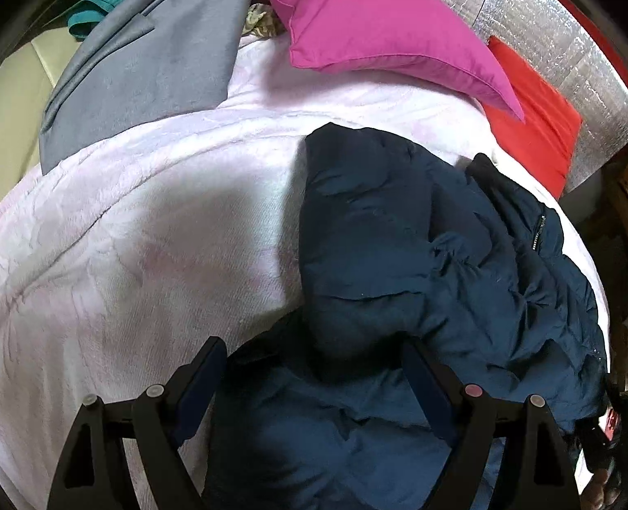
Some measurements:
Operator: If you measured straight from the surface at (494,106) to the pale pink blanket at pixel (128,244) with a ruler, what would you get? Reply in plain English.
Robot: The 3D distance between the surface at (494,106) and the pale pink blanket at pixel (128,244) comes to 49.3 centimeters.
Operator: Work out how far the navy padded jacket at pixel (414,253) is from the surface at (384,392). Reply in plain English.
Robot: From the navy padded jacket at pixel (414,253) to the surface at (384,392) it is 7.3 centimeters.
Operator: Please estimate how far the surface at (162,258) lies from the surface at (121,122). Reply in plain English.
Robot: In the real scene, the surface at (162,258) and the surface at (121,122) are separated by 19.2 centimeters, point to point.
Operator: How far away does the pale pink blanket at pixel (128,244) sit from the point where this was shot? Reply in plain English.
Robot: The pale pink blanket at pixel (128,244) lies at roughly 13.9 centimeters from the camera.
